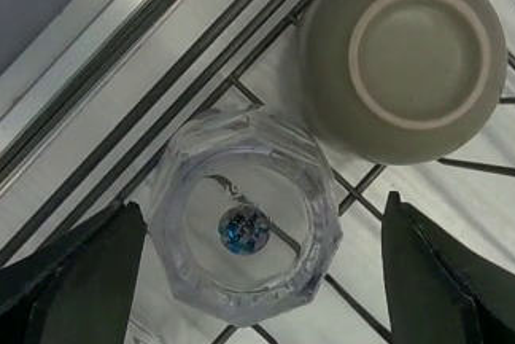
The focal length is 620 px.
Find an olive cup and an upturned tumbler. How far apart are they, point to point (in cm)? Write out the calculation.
Olive cup: pixel (404, 69), depth ~ 17.0 cm
Upturned tumbler: pixel (243, 233), depth ~ 15.3 cm
Gap in the image plane ~ 6.0 cm
Depth gap = 17.0 - 15.3 = 1.7 cm
Total distance = sqrt(gap in the image plane**2 + depth gap**2) = sqrt(6.0**2 + 1.7**2) = 6.2 cm
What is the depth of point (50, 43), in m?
0.24
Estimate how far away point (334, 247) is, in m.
0.16
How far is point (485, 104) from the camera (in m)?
0.17
